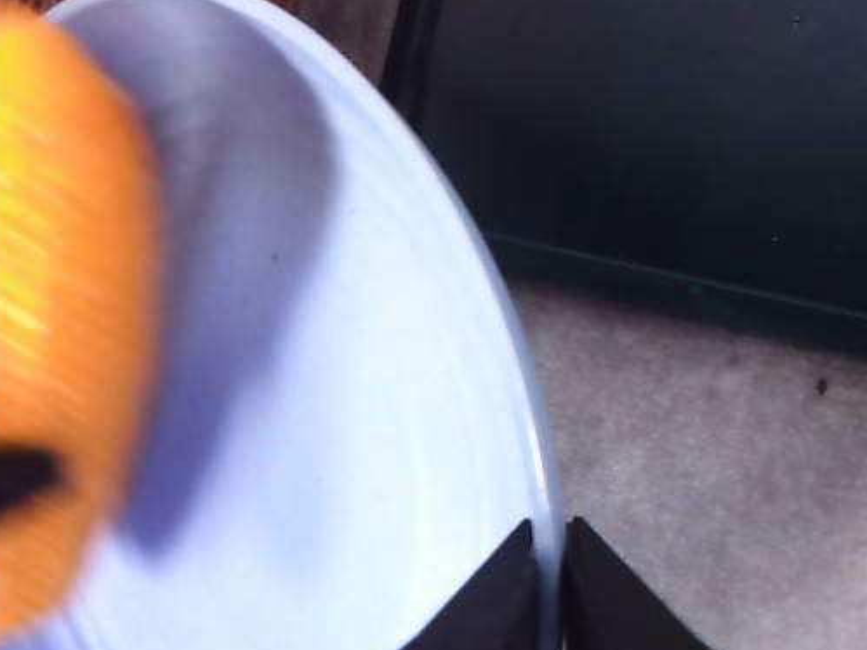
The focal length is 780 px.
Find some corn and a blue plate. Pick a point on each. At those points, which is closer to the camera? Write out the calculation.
Corn: at (58, 306), depth ≈ 14.0 cm
Blue plate: at (327, 461), depth ≈ 16.8 cm
Compare the depths: 14.0 < 16.8
Answer: corn
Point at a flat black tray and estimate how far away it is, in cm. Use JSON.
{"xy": [760, 132], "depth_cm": 21.5}
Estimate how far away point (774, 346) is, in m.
0.208
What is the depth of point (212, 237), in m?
0.178
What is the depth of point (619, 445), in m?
0.227
